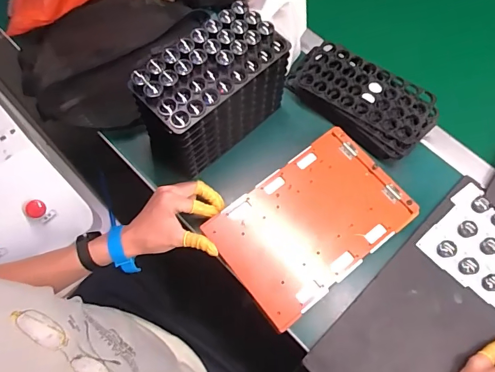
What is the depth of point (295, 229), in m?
0.532
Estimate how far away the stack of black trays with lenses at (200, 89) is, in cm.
56.1
